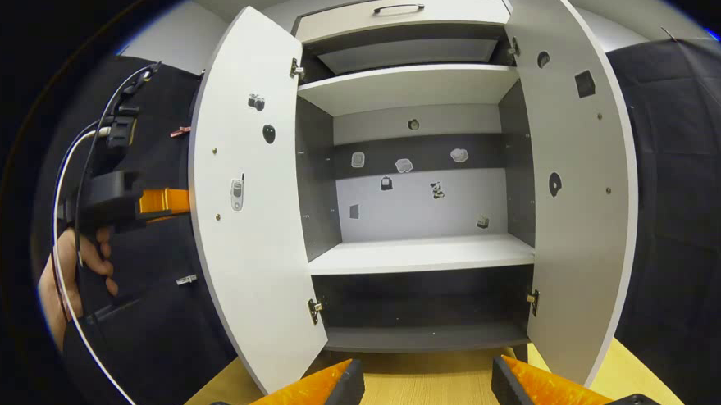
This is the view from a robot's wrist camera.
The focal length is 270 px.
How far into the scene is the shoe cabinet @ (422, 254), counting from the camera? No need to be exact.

approximately 21 in

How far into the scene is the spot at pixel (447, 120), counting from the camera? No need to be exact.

approximately 27 in

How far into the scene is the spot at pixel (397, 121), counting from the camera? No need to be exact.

approximately 28 in

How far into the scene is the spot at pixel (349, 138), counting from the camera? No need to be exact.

approximately 30 in

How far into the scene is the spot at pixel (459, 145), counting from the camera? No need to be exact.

approximately 26 in

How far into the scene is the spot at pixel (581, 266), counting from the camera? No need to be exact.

approximately 9 in

